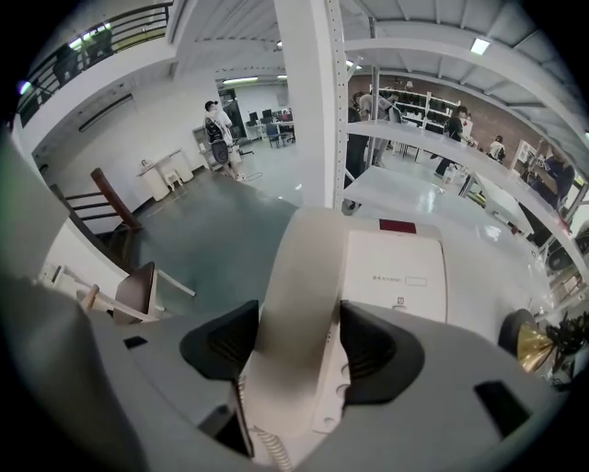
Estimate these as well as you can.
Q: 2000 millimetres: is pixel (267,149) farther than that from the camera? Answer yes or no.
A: Yes.
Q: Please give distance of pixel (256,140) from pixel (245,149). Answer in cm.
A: Straight line: 139.2 centimetres.
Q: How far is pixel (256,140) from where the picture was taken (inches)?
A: The depth is 224.4 inches.
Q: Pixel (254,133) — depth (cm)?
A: I'd estimate 539.4 centimetres.
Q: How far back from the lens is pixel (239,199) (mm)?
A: It's roughly 1705 millimetres from the lens.
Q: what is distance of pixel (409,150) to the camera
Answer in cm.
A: 351.0 centimetres or so.
